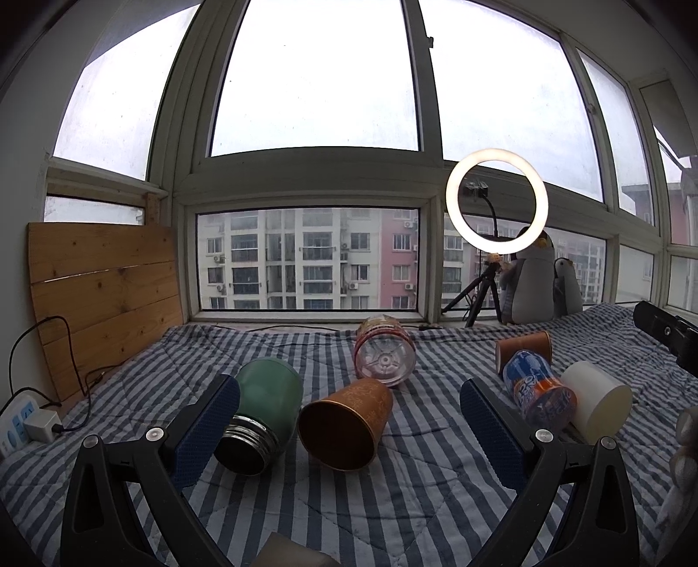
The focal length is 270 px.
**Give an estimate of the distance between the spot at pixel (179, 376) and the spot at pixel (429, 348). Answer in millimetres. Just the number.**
446

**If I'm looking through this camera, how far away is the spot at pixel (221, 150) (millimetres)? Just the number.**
610

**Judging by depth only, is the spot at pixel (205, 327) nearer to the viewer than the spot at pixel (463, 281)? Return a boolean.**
true

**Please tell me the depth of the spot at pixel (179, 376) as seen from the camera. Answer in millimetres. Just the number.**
347

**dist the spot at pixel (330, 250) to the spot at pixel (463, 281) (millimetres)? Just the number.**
386

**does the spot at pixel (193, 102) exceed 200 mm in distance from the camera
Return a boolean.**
true

